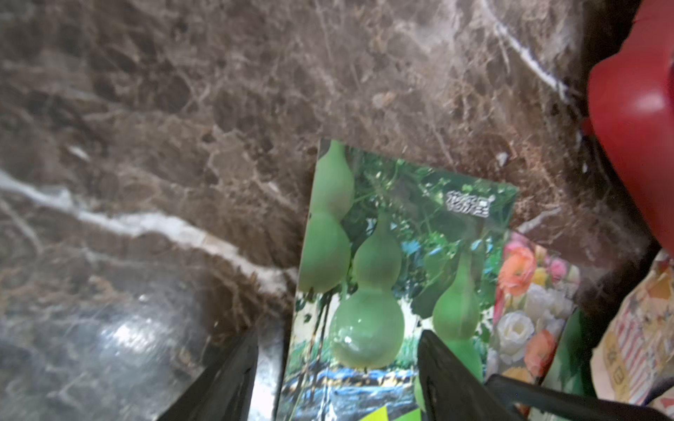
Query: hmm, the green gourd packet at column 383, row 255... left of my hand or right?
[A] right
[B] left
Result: [A]
